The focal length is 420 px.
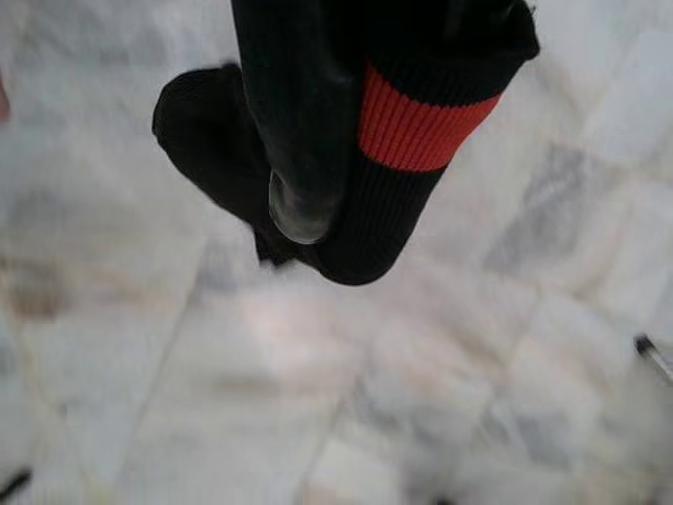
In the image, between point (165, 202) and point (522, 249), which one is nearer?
point (165, 202)

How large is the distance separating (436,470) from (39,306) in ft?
2.480

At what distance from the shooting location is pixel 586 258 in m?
0.768

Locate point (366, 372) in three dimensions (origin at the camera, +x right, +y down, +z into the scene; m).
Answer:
(0.056, 0.198, 0.740)

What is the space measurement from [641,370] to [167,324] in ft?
3.010

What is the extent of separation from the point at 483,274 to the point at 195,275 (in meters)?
0.484

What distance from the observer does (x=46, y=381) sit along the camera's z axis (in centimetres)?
65.6

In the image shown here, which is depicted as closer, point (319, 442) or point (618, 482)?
point (319, 442)

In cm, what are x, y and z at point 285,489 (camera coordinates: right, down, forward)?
(-9.1, 42.3, 77.0)

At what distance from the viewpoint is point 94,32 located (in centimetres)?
56.5

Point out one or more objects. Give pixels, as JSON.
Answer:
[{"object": "red band", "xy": [422, 126]}]

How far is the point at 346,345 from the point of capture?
2.364ft

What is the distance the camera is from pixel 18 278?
61.7cm

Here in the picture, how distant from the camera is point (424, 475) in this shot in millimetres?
818

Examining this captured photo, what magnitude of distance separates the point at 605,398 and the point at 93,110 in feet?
3.435

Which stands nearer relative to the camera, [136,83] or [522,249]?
[136,83]

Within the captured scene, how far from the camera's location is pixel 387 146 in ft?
0.203

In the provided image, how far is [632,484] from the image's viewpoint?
0.906m
